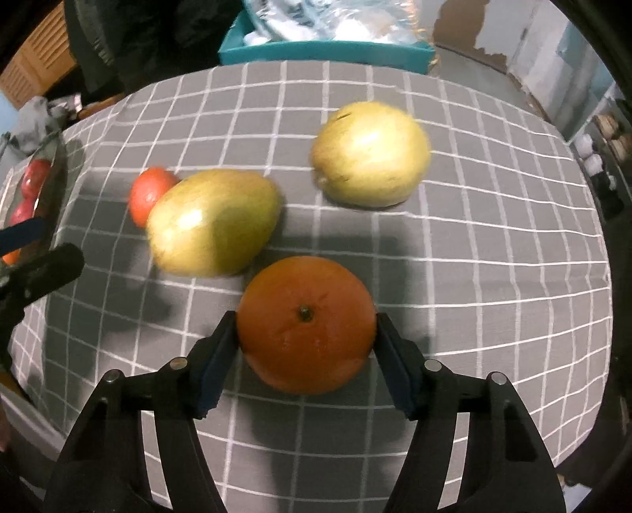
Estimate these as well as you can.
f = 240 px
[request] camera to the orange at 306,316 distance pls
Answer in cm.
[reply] 8.9 cm
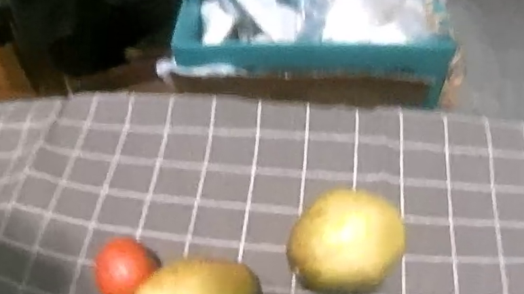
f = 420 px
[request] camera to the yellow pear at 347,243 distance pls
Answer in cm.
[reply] 24.8 cm
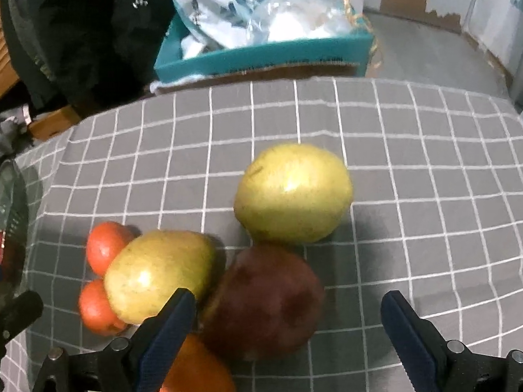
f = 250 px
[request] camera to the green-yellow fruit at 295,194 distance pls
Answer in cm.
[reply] 14.1 cm
